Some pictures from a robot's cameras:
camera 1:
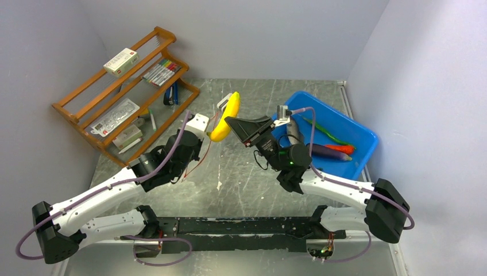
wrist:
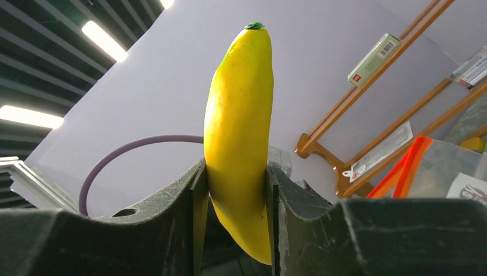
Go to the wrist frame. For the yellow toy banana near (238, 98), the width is three centimetres.
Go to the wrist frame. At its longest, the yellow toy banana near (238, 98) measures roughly eleven centimetres.
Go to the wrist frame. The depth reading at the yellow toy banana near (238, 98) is eleven centimetres.
